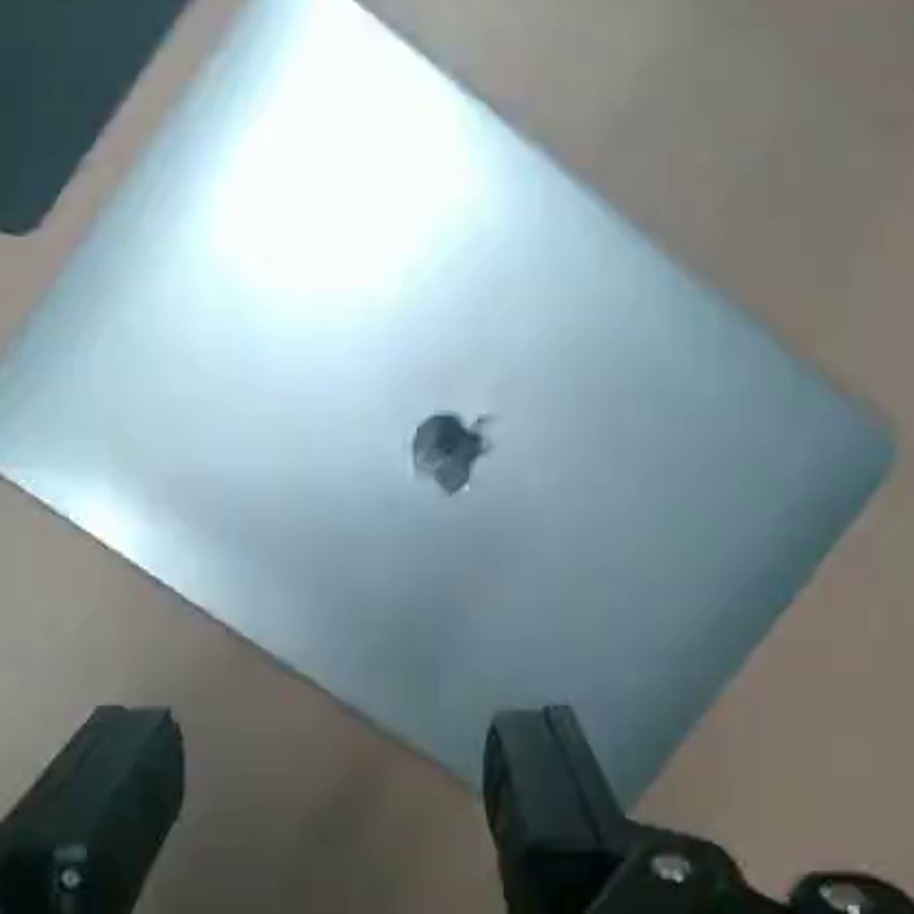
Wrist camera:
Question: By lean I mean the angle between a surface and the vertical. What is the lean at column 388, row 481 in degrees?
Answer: 89

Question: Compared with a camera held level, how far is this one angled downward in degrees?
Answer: 79

